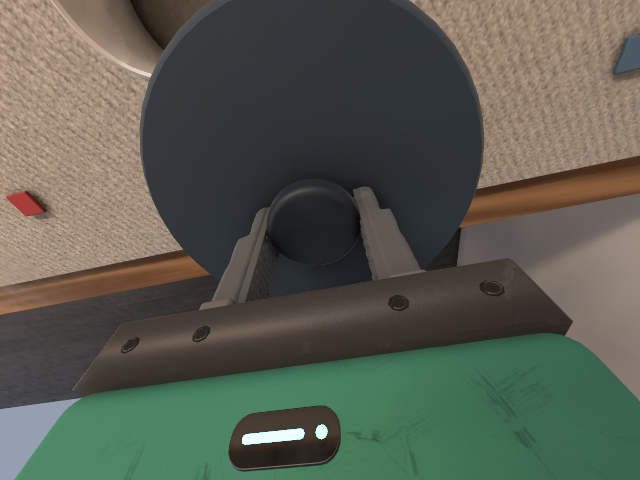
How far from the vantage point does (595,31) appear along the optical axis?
280 mm

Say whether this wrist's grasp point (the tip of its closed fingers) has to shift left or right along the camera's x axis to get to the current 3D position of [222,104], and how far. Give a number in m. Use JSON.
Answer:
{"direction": "left", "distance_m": 0.044}

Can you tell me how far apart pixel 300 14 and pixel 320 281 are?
5.87 inches

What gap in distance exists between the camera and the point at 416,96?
117 millimetres

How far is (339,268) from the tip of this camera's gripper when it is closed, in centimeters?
4.9

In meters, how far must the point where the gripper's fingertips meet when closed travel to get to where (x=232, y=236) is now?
0.057

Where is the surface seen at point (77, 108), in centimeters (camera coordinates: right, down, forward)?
(-30.6, -16.6, 31.6)

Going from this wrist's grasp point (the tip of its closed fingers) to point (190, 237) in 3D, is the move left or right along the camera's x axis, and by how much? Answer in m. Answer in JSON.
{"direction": "left", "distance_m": 0.081}

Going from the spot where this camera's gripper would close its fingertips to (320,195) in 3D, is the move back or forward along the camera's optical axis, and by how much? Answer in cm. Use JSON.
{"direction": "back", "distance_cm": 3.9}

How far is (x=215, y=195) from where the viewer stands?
0.145 m

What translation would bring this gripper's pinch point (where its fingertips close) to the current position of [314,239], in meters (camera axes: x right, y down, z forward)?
(0.000, 0.017, -0.025)

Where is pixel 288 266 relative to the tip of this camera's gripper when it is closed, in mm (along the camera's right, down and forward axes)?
(-20, 36, 26)

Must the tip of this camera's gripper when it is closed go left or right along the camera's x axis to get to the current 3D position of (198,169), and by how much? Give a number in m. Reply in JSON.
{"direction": "left", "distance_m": 0.064}

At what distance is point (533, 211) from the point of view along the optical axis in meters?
0.432

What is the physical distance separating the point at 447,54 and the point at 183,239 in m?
0.173

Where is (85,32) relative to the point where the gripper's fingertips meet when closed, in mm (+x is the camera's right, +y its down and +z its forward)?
(-180, -144, 42)

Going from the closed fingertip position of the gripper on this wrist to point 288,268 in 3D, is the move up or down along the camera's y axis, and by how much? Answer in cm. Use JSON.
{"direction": "down", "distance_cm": 3.7}

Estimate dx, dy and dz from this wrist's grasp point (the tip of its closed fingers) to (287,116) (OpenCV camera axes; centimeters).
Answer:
(-1.3, -4.3, -3.1)

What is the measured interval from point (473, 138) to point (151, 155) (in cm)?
16.7

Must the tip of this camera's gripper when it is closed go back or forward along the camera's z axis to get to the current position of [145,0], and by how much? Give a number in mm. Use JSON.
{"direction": "forward", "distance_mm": 108}
